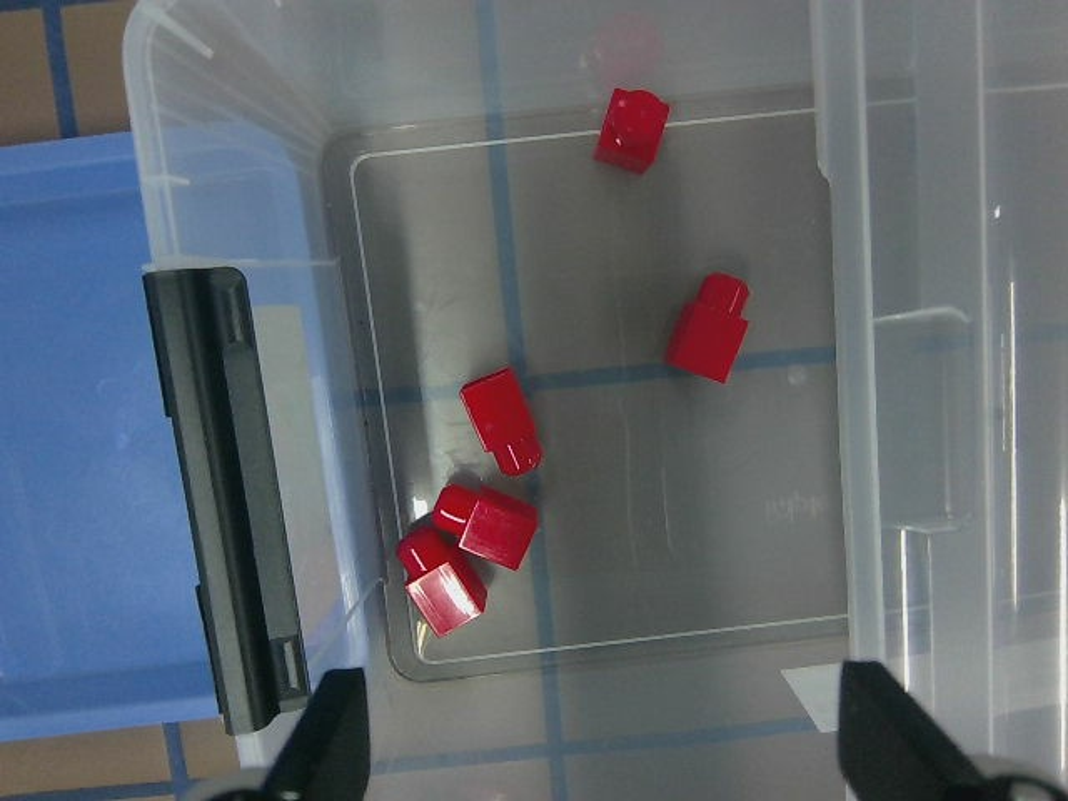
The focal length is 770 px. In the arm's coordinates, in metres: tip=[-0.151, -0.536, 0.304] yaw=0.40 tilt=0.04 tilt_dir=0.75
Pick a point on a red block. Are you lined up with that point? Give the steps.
Red block: at (710, 329)
Spot straight below the gripper: (545, 449)
Offset right in the picture ≈ 0.088 m
Offset up in the picture ≈ 0.070 m
Picture right, in the arm's axes = (cos(yaw), sin(yaw)) = (cos(0.40), sin(0.40)) = (0.921, 0.389)
Picture up, in the arm's axes = (-sin(yaw), cos(yaw)) = (-0.389, 0.921)
Move = offset right × picture right + offset up × picture up = 0.088 × (0.921, 0.389) + 0.070 × (-0.389, 0.921) = (0.054, 0.099) m
Goal = tip + move = (-0.151, -0.536) + (0.054, 0.099) = (-0.097, -0.437) m
Length of the move = √(0.054² + 0.099²) = 0.113 m
Lined up (within 0.02 m)? 0.113 ≥ 0.02, so no
